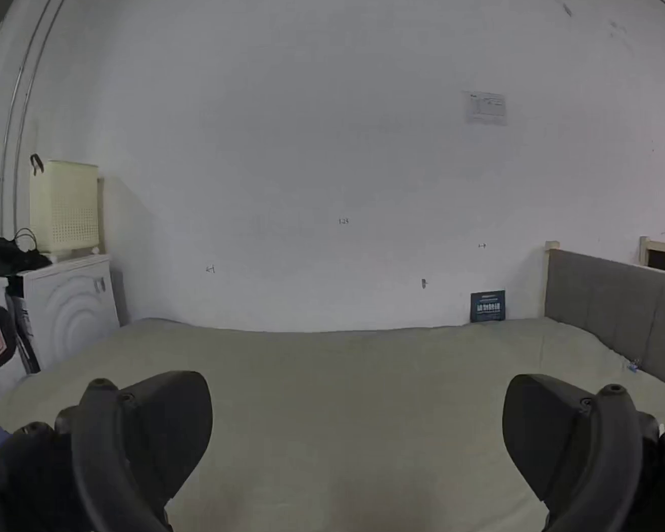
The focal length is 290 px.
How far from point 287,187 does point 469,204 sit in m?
0.79

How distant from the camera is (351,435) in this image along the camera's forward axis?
0.57m

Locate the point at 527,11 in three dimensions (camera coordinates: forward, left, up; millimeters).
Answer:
(888, -1053, 1400)

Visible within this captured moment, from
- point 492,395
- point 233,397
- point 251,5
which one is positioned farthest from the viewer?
point 251,5

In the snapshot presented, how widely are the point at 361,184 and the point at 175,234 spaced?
92.8cm

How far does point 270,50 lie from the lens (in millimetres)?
1086

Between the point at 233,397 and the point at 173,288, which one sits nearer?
the point at 233,397

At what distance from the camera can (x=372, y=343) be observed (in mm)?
1067

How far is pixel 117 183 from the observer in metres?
1.28

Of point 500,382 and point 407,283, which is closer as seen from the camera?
point 500,382

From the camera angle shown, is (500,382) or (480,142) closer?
(500,382)

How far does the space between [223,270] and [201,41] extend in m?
1.21

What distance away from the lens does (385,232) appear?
1182 mm

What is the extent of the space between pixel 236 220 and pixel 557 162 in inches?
61.45

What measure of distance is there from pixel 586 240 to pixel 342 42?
1574mm

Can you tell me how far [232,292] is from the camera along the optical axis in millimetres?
1294

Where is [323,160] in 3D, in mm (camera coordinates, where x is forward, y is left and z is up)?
(1156, 43, 443)

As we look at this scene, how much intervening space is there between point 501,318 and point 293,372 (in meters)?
0.96

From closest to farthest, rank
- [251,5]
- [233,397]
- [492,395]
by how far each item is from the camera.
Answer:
[492,395] < [233,397] < [251,5]

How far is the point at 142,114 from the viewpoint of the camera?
120.1 centimetres

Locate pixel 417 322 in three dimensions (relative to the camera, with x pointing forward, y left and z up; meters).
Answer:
(1.230, -0.373, -0.257)

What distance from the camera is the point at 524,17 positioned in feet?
2.96

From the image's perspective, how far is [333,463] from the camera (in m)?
0.49
